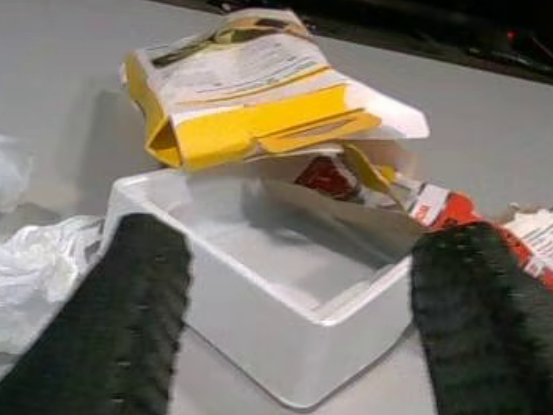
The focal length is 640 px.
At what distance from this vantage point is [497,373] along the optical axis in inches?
2.83

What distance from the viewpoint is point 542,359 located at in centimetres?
6.7

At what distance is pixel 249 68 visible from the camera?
28.6 centimetres

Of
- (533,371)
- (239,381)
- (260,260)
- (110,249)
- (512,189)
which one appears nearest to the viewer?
(533,371)

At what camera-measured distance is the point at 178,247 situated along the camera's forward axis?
0.093 m

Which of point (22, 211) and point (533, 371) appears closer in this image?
point (533, 371)

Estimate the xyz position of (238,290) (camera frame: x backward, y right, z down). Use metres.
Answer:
(-0.188, -0.012, 0.025)

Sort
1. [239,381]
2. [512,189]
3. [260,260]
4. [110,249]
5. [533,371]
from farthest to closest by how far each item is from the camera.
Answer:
[512,189], [260,260], [239,381], [110,249], [533,371]

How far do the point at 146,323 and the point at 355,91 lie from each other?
19.8 cm

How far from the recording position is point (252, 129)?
245 mm

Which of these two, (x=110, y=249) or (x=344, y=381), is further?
(x=344, y=381)

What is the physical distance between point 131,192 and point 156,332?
0.495ft

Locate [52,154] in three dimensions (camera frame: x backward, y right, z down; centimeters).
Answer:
(-28.7, -10.4, -2.4)

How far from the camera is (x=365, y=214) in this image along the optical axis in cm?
25.2

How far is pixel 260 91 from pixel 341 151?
0.141 ft

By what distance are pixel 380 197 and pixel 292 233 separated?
0.041m

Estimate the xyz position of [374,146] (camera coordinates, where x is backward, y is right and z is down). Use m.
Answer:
(-0.263, 0.040, -0.025)

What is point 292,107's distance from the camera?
0.831ft

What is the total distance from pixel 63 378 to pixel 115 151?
0.253 m

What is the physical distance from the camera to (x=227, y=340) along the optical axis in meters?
0.194

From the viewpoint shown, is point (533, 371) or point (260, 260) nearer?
point (533, 371)

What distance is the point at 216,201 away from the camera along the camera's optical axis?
0.269m

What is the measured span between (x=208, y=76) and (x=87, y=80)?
12.7 cm
